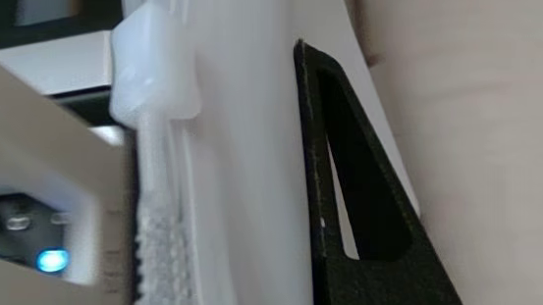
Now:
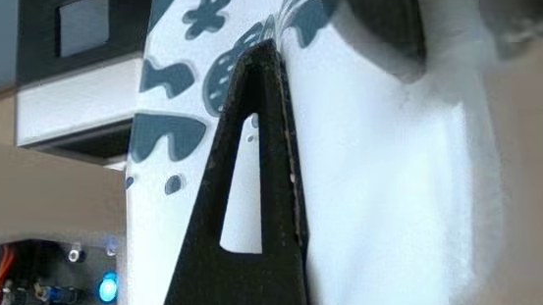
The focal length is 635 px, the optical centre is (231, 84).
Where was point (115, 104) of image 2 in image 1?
[80, 75]
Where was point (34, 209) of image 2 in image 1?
[22, 138]
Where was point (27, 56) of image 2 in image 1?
out of view
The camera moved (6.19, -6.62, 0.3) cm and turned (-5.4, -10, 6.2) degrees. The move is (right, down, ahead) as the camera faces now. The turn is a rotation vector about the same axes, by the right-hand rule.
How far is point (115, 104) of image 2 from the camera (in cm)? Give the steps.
Match in image 1: (80, 75)
Lens distortion: small
Corrected for the turn = (80, 75) rotated by (5.4, 10, -6.2) degrees = (190, 26)
Disparity in y = 26 - 104 = -78 px
Pixels from centre = 26 - 84 = -58 px
Depth = (focal length * move down - pixels from centre * move ahead) / disparity = (635 * (-6.62) - (-58) * 0.3) / (-78) = (-4203.7 - (-17.4)) / (-78) = -4186.3 / (-78) = 53.7 cm
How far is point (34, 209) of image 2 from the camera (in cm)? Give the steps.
Match in image 1: (22, 138)
Lens distortion: small
Corrected for the turn = (22, 138) rotated by (5.4, 10, -6.2) degrees = (143, 92)
Disparity in y = 92 - 209 = -117 px
Pixels from centre = 92 - 84 = 8 px
Depth = (focal length * move down - pixels from centre * move ahead) / disparity = (635 * (-6.62) - 8 * 0.3) / (-117) = (-4203.7 - 2.4) / (-117) = -4206.1 / (-117) = 35.9 cm
